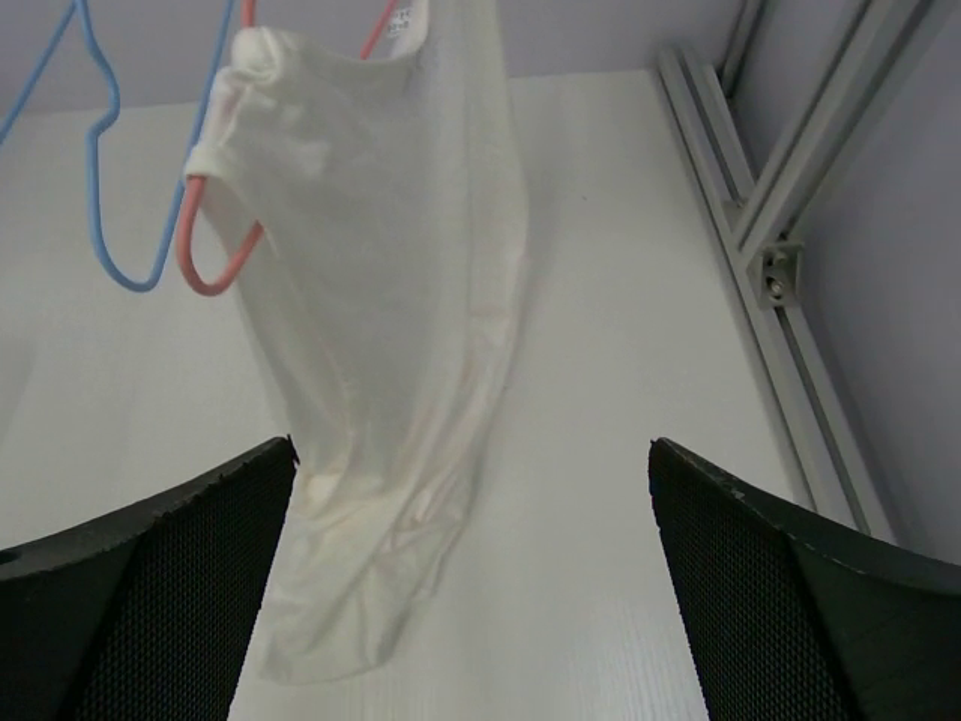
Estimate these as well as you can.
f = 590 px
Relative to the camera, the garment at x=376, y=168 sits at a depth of 0.272 meters.
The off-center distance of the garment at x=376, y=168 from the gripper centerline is 0.044 meters left.
